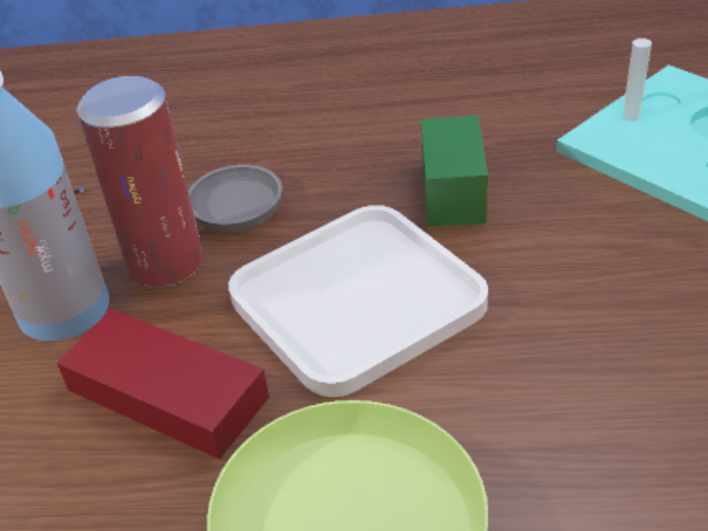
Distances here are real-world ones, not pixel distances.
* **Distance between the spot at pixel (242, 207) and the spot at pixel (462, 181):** 161 mm
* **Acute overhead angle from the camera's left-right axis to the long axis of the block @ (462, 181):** 90°
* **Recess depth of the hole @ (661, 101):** 3 mm
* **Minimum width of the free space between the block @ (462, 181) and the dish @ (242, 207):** 101 mm
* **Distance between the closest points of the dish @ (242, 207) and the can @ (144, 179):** 13 mm
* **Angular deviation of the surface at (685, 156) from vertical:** 90°
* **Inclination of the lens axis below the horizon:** 41°
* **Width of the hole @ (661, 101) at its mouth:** 27 mm
